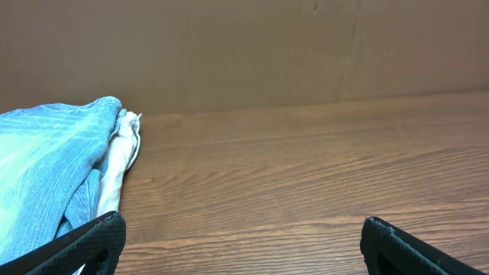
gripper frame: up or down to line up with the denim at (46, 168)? Down.
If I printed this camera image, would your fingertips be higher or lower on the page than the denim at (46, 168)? Lower.
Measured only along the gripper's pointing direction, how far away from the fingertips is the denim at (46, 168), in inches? ~7.1 inches.
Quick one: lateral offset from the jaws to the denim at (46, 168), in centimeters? Left 24.1 centimeters.
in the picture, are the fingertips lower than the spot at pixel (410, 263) No.
